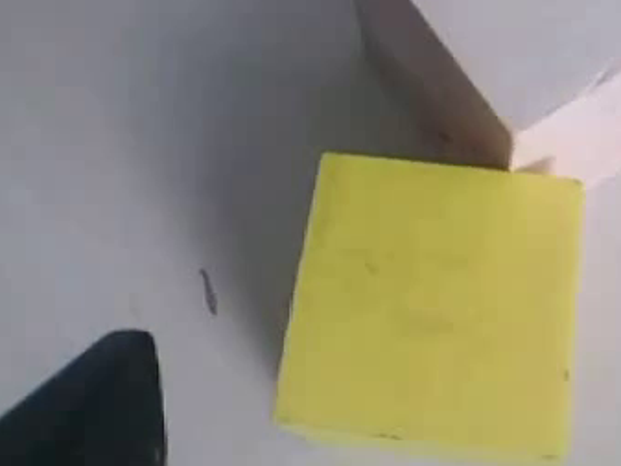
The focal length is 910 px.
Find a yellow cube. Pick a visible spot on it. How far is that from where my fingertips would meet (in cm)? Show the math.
Where the fingertips would meet: at (417, 395), depth ≈ 12.0 cm
Yellow cube: at (432, 330), depth ≈ 18.8 cm
Forward = object depth - fingertip depth = 18.8 - 12.0 = 6.8 cm
Right of the fingertips ≈ 0.4 cm
Down from the fingertips ≈ 0.6 cm
Straight-line distance = √(forward² + right² + down²) = √(6.8² + 0.4² + 0.6²) = 6.8 cm
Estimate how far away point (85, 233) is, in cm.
27.0
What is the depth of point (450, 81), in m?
0.21
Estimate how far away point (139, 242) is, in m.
0.27
